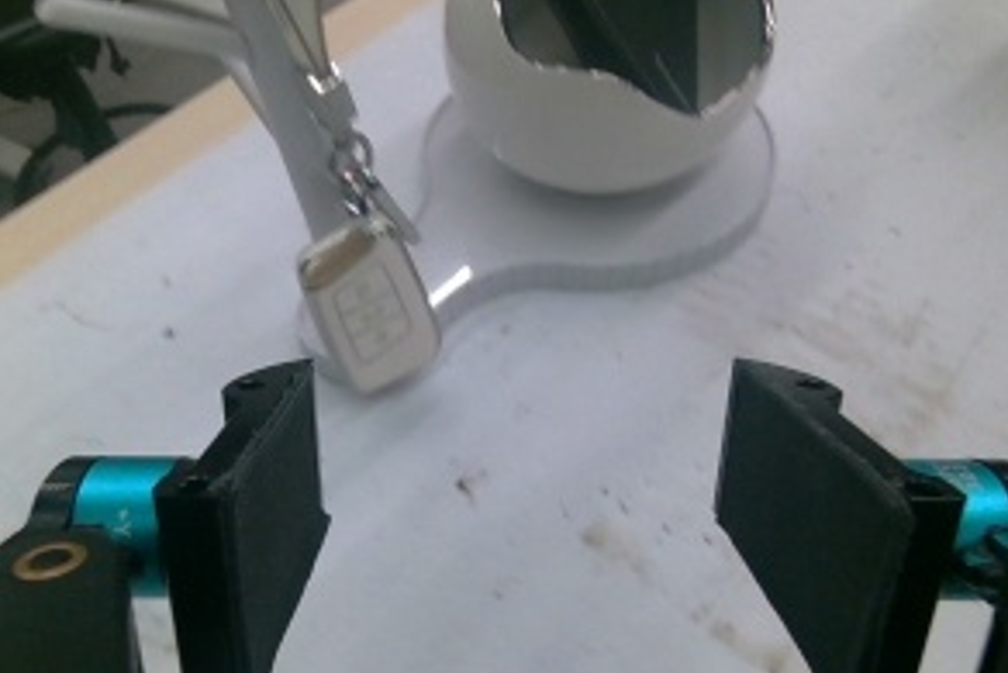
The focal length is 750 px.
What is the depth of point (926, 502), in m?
0.073
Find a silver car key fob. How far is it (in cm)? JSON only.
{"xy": [367, 298], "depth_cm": 26.9}
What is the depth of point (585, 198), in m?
0.335
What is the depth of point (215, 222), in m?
0.368
